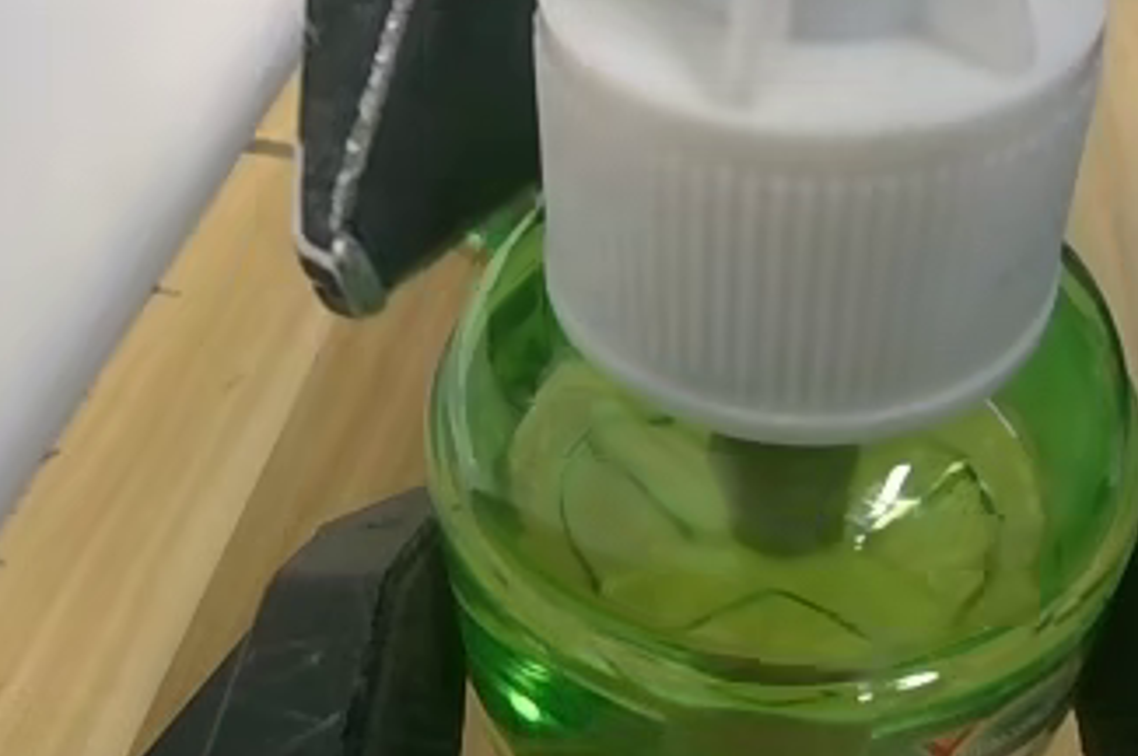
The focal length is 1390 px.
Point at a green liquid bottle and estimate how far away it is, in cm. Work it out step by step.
Pixel: (768, 666)
Edges: (450, 543), (1107, 594)
Apparent size = sqrt((1107 - 450)^2 + (594 - 543)^2) = 659 px
Actual size ≈ 3.6 cm
Depth = focal length * actual size / apparent size = 1390 * 3.6 / 659 = 7.6 cm
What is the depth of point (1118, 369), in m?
0.078
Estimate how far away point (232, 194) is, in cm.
41.6
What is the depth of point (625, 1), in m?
0.057
